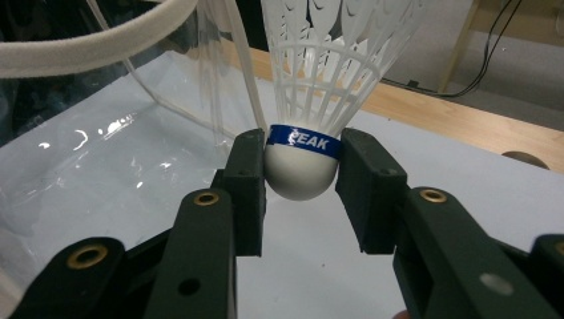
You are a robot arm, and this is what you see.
Operator: What's the depth to the spot at (428, 69) (inches)?
Robot: Around 64.9 inches.
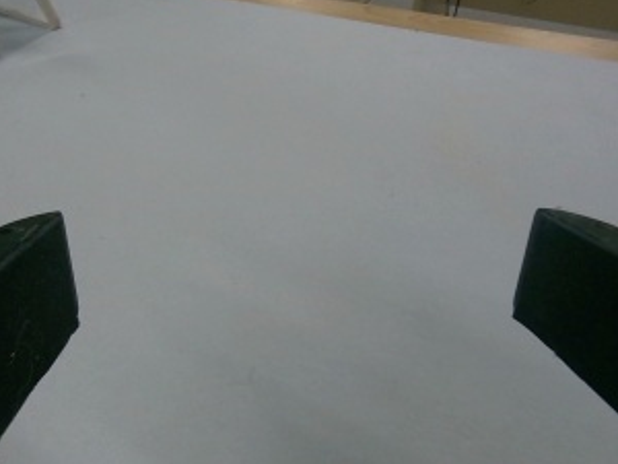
Operator: What's the depth to the spot at (345, 38) (inches)?
Robot: Around 14.7 inches.
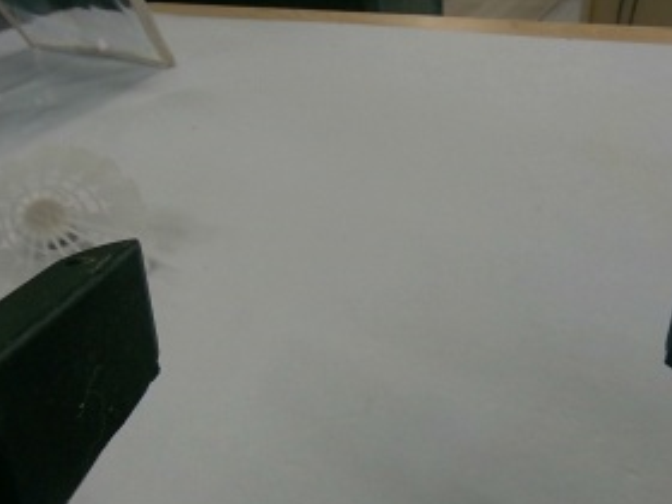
Operator: What's the depth to the spot at (366, 166) (inches)?
Robot: Around 10.8 inches.
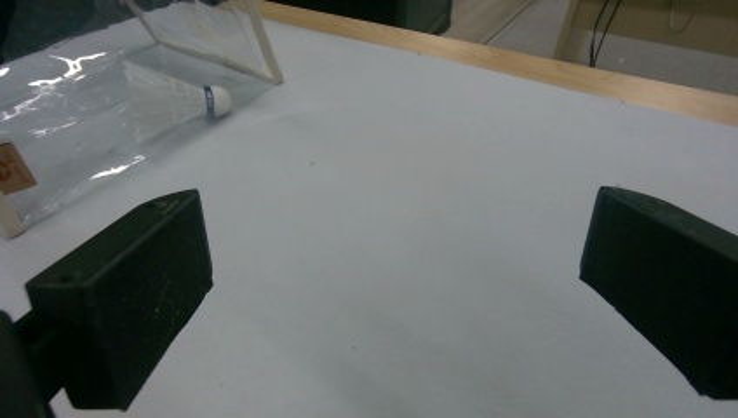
Operator: What's the depth to the spot at (556, 80) (inches)?
Robot: Around 15.6 inches.
